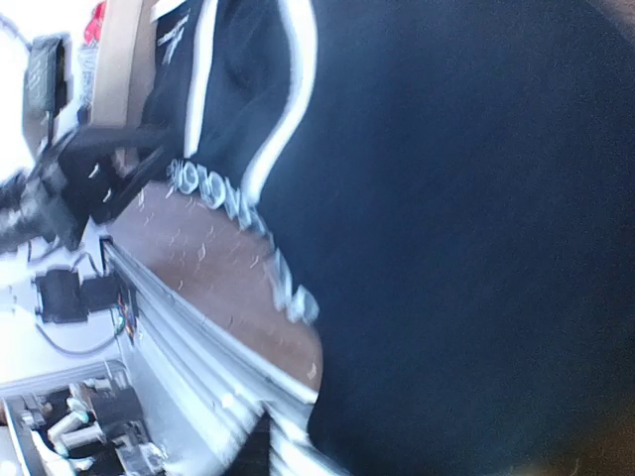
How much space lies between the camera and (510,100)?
77 millimetres

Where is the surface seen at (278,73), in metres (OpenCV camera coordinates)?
(-0.020, -0.075, 0.144)

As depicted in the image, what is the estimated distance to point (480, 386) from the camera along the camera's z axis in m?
0.092

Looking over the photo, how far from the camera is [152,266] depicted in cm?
33.1

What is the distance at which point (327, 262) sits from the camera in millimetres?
135

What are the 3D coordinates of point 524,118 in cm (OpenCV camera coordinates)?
(5.4, -3.1, 7.5)

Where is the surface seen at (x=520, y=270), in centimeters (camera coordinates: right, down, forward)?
(5.4, 0.9, 8.1)

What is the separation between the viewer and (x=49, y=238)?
0.200m

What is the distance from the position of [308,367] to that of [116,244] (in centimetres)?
48.1

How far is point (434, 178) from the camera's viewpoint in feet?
0.321

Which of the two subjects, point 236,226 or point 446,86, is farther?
point 236,226

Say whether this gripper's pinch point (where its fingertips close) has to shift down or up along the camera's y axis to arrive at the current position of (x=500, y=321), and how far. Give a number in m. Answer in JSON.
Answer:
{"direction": "up", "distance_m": 0.030}

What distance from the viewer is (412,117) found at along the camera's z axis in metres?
0.100

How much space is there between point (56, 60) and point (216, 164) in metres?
0.137

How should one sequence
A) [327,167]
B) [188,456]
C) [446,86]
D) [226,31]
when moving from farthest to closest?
1. [188,456]
2. [226,31]
3. [327,167]
4. [446,86]

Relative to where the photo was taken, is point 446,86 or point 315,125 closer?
point 446,86

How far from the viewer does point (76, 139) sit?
182 mm

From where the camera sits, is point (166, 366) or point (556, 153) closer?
point (556, 153)

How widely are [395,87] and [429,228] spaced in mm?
47

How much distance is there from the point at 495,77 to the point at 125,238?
48.4 cm

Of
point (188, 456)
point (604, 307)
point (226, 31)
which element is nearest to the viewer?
point (604, 307)

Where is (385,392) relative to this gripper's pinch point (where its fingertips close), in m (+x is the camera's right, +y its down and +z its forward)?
(0.023, 0.007, 0.029)

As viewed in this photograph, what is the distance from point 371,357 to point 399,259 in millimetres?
42

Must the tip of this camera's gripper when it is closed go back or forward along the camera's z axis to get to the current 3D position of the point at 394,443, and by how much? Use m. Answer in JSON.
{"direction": "back", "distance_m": 0.021}

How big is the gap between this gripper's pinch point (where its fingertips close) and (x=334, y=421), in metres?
0.065

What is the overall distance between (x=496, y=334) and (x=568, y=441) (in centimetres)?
4.4

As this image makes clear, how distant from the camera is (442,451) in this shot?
0.104m
